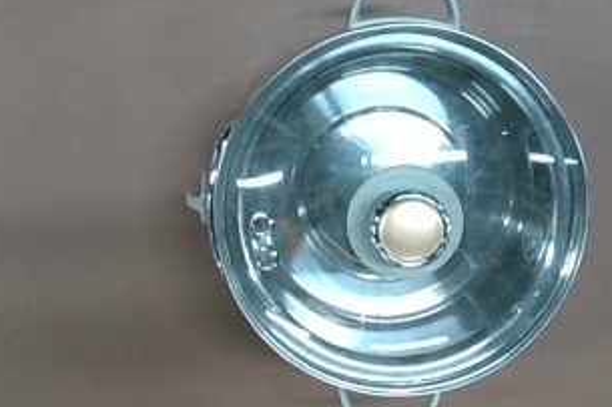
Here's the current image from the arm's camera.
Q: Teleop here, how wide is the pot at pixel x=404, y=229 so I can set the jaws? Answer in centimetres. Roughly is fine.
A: Roughly 24 cm.
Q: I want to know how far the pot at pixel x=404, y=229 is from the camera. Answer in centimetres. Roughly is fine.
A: Roughly 44 cm.
